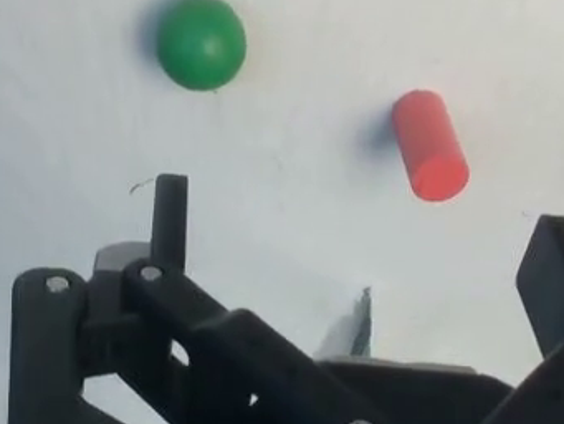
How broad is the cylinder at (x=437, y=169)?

Measured across, the cylinder at (x=437, y=169) comes to 0.026 metres.

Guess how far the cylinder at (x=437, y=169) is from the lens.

The cylinder at (x=437, y=169) appears at a camera distance of 0.492 metres.

